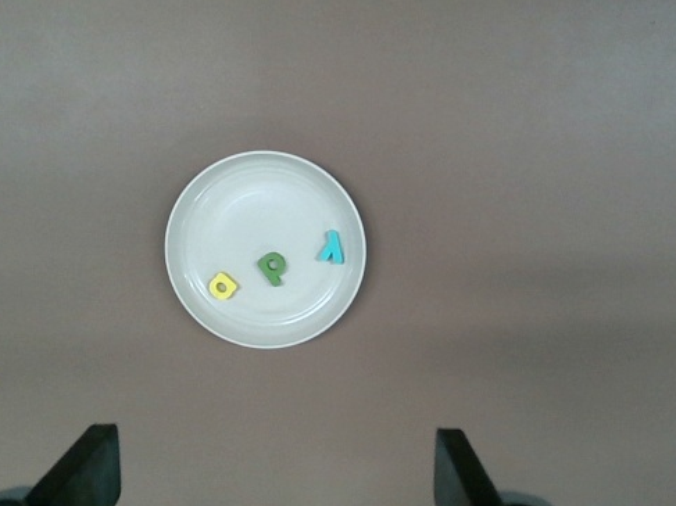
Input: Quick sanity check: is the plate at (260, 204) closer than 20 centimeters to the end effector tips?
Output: No.
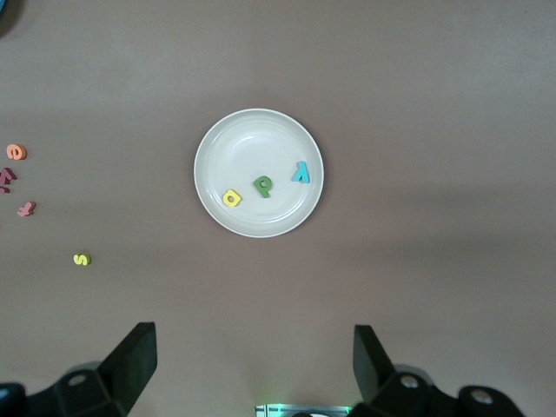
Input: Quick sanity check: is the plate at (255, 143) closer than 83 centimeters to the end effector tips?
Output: Yes.
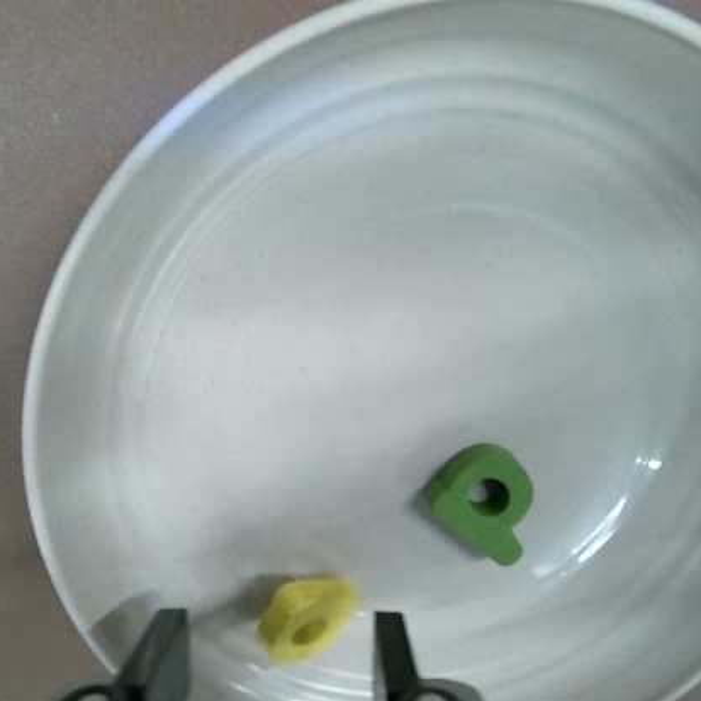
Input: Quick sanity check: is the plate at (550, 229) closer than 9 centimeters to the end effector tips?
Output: No.
